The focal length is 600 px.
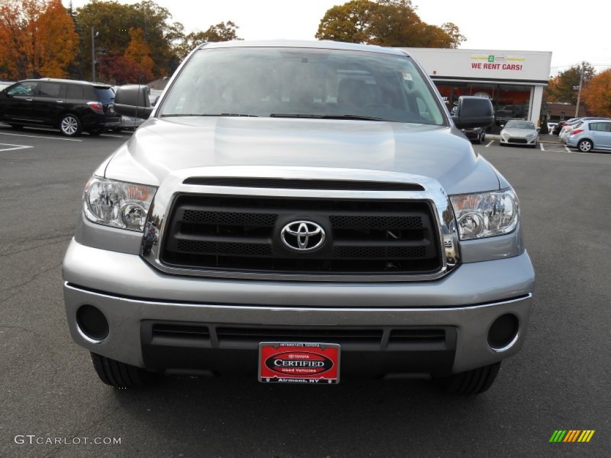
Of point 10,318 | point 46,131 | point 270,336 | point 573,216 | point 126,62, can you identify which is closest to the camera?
point 270,336

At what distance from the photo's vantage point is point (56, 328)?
386cm

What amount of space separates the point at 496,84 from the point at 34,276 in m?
38.6

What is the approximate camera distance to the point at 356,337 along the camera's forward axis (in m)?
2.40

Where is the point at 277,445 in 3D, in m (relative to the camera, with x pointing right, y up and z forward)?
(-0.12, -0.95, 2.64)

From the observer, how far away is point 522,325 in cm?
260

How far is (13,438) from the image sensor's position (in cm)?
263

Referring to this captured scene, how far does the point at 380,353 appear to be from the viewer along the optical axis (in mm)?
2383

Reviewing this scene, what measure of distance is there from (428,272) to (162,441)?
1.37 meters

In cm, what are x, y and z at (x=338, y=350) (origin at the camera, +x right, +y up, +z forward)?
(13, -48, 236)

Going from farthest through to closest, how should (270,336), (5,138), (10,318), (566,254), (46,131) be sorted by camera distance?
(46,131) → (5,138) → (566,254) → (10,318) → (270,336)

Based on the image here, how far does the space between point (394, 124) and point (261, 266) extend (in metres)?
1.47

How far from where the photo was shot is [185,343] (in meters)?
2.38

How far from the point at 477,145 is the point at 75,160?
19.6m

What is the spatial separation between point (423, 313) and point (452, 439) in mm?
753

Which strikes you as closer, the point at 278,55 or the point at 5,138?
the point at 278,55

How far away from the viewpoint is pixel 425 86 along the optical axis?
4.09 metres

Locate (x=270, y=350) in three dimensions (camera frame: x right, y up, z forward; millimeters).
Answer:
(-137, -478, 2375)

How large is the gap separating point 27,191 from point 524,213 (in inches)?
288

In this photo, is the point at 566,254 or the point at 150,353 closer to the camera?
the point at 150,353

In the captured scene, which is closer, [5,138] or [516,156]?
[5,138]

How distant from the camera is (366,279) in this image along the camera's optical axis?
2.41m

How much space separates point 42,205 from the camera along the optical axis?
307 inches
